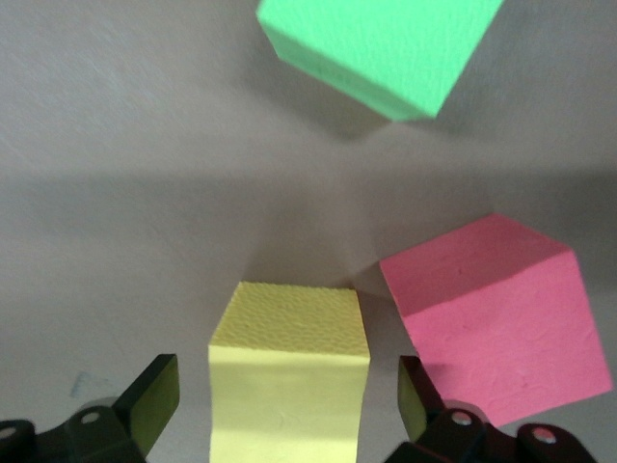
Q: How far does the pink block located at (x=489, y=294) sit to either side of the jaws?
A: 2.8 inches to the right or so.
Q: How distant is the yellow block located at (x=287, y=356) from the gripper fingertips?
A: Approximately 1.4 inches.
